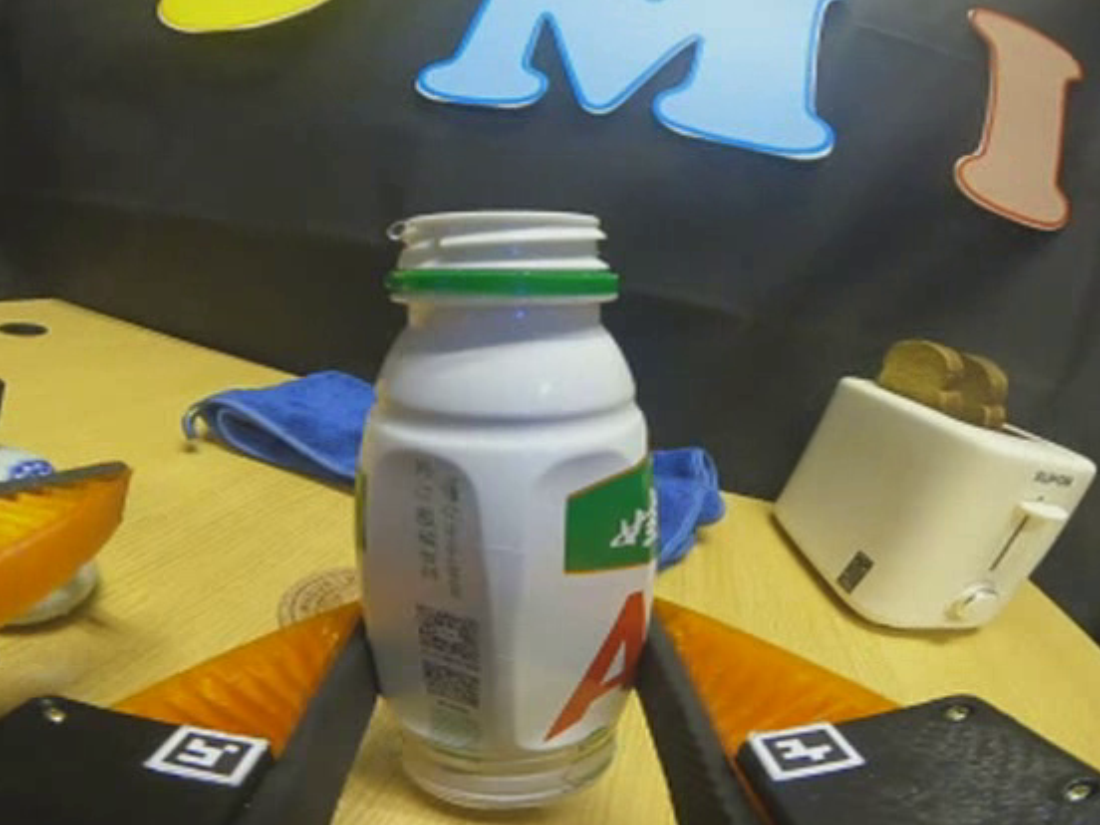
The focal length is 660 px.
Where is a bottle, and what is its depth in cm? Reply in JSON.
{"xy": [503, 455], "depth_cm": 9.7}
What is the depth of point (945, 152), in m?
0.372
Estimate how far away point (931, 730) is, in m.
0.067
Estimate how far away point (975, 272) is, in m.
0.396
